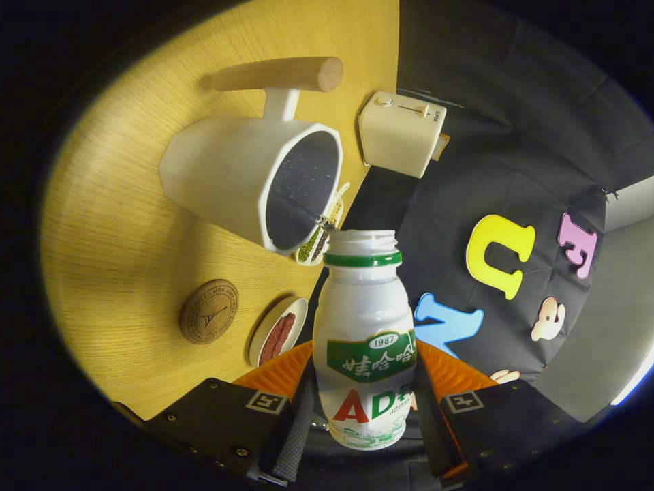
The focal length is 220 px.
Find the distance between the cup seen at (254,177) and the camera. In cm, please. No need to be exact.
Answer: About 8cm.
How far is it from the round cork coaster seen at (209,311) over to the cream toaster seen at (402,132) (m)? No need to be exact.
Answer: It comes to 0.43m.
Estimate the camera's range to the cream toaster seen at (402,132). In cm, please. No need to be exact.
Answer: I'd say 35cm.
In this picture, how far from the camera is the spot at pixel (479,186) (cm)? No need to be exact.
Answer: Maybe 60cm.
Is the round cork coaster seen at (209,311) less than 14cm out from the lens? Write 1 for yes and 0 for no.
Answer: 0
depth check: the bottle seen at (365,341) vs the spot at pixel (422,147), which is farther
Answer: The spot at pixel (422,147) sits farther back.
